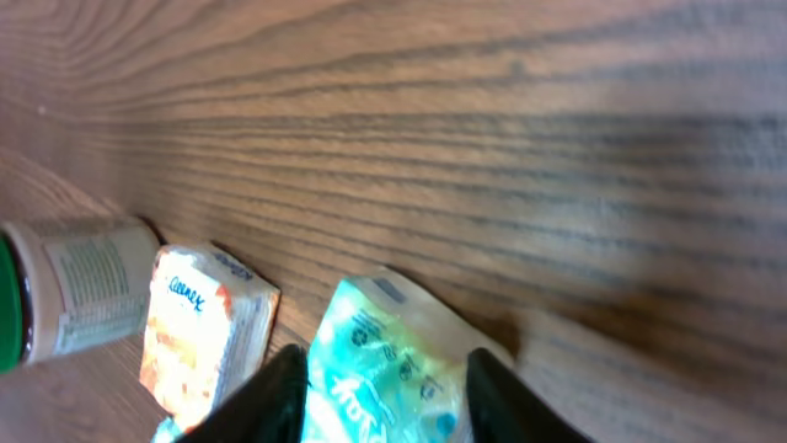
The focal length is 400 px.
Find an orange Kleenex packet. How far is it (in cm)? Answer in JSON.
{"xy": [214, 302], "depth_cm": 15.3}
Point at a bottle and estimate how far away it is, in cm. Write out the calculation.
Location: (75, 260)
Opposite edges: (79, 219), (79, 350)
Apparent size = 350 - 219 = 131 px
Actual size ~ 6.2 cm
Depth = focal length * actual size / apparent size = 400 * 6.2 / 131 = 18.9 cm
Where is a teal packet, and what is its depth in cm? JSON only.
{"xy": [395, 343], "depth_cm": 10.9}
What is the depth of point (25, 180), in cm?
32.6
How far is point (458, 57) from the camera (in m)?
0.12
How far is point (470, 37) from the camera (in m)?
0.12
